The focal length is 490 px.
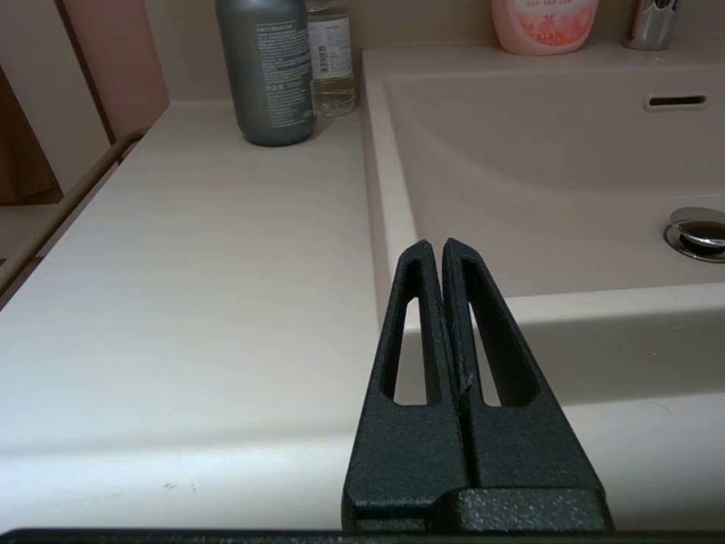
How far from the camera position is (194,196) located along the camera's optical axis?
15.53 inches

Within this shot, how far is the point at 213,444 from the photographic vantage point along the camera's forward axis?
213 millimetres

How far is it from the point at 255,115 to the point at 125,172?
12.0 cm

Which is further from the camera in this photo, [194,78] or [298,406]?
[194,78]

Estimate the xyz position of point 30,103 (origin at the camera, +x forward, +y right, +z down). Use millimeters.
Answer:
(560, -364, -186)

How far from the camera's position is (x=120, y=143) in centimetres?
52.8

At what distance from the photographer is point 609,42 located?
0.519 m

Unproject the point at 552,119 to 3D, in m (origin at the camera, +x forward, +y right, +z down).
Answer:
(0.469, 0.186, -0.150)

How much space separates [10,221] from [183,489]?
60.9 centimetres

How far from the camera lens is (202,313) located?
0.938 ft

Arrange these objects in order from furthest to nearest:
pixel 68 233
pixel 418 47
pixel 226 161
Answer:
pixel 418 47, pixel 226 161, pixel 68 233

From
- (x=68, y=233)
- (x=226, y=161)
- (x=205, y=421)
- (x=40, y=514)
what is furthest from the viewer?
(x=226, y=161)

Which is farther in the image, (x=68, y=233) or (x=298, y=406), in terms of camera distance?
(x=68, y=233)

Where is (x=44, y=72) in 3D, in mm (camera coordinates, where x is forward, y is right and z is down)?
(540, -336, -212)

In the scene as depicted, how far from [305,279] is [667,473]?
21.3 cm

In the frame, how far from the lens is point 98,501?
0.193 metres

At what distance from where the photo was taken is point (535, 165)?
484 mm

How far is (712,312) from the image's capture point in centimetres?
19.0

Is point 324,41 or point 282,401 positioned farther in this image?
point 324,41

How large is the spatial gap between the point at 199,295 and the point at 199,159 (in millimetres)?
193

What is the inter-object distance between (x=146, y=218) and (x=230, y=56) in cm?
15.4

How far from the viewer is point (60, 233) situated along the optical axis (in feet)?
1.828

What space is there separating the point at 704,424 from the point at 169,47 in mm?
574
